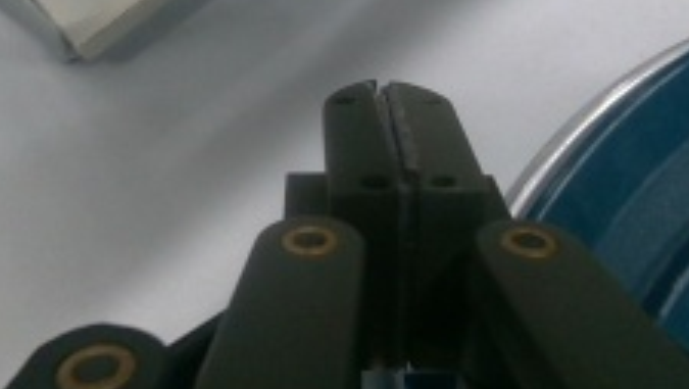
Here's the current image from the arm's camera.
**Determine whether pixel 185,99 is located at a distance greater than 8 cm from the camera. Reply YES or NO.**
YES

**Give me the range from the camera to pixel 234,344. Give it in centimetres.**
6 cm

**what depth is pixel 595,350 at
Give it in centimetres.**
6 cm

